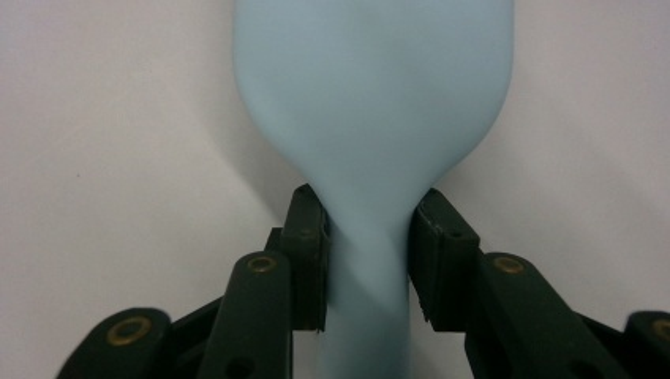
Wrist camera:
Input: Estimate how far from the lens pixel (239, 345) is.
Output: Approximately 4.9 cm
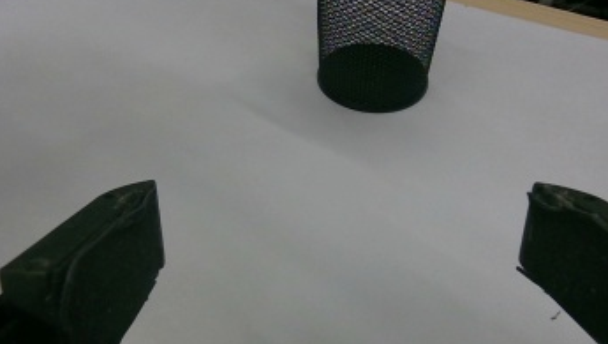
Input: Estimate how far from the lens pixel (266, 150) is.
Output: Approximately 24.2 cm
